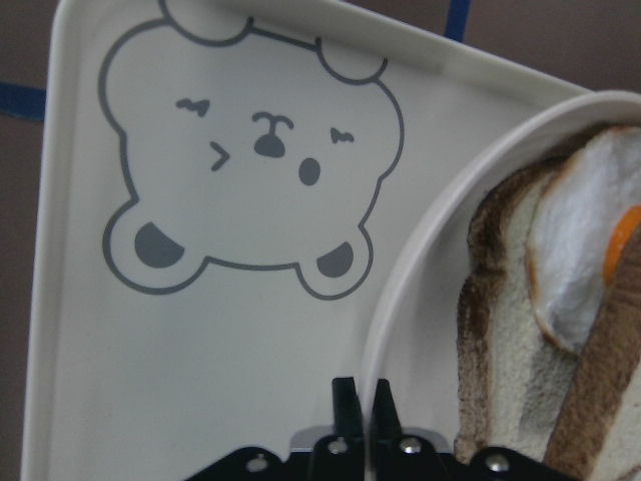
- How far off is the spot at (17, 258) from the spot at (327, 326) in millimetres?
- 116 millimeters
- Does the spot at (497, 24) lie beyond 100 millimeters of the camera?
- Yes
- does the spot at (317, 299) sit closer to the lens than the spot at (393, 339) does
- No
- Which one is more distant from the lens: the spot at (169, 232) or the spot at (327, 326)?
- The spot at (327, 326)
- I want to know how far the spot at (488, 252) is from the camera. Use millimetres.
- 155 millimeters
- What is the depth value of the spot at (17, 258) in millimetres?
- 148 millimeters
